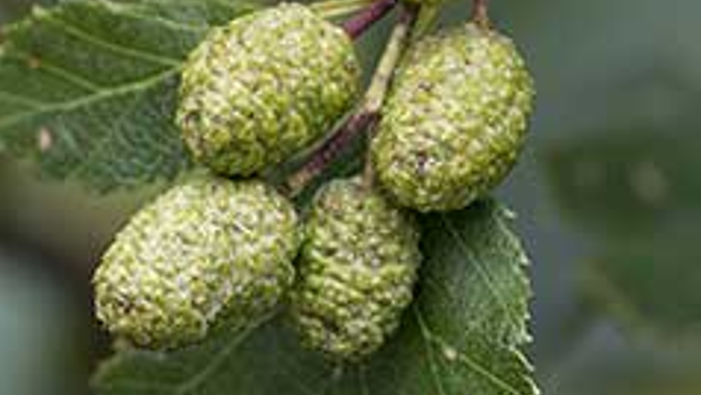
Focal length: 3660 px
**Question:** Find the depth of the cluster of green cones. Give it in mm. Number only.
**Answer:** 264

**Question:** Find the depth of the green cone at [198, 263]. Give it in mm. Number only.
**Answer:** 259

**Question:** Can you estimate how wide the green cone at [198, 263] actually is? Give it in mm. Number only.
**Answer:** 10

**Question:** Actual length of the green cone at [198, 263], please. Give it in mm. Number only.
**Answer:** 16

